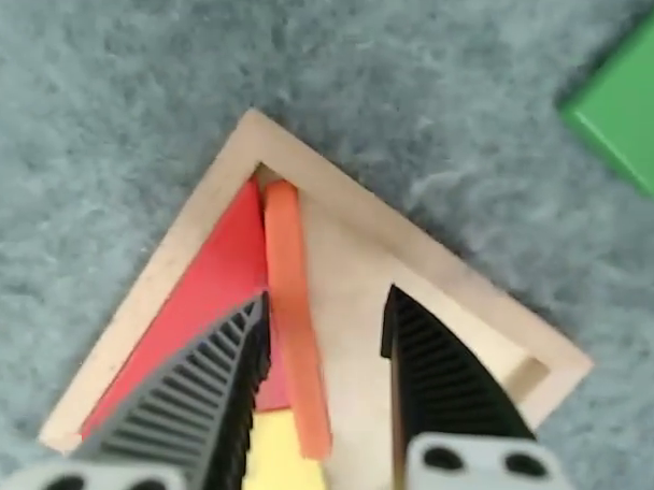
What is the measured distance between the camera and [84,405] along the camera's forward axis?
14.2 cm

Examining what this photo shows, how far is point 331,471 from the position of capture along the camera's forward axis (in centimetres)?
15.6

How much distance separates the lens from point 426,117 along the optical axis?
0.117 m

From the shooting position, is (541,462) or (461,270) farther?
(461,270)

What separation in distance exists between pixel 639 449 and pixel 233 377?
0.440ft

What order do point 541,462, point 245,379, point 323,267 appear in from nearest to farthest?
point 541,462 < point 245,379 < point 323,267

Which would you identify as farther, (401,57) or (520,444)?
(401,57)

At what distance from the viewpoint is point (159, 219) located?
12.9 centimetres

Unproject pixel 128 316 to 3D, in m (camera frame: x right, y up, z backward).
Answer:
(-0.054, -0.020, -0.133)

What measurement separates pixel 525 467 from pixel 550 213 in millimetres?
69

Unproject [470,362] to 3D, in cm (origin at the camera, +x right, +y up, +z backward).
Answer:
(2.8, -2.3, -9.8)

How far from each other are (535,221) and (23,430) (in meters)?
0.166

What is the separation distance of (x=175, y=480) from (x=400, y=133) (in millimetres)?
88

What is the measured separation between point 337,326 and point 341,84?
0.216ft

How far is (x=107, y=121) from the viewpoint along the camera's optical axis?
0.122 m

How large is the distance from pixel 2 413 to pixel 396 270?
13.1 cm

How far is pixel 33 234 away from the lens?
131mm

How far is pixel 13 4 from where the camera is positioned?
0.364 feet

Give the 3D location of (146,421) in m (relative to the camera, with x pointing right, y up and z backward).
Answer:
(-0.031, -0.030, -0.083)

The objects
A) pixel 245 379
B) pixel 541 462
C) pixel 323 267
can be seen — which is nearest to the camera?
pixel 541 462

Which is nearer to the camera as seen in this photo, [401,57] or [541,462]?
[541,462]

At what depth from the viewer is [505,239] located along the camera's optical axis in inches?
4.97

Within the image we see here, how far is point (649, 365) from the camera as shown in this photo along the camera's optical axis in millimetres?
143
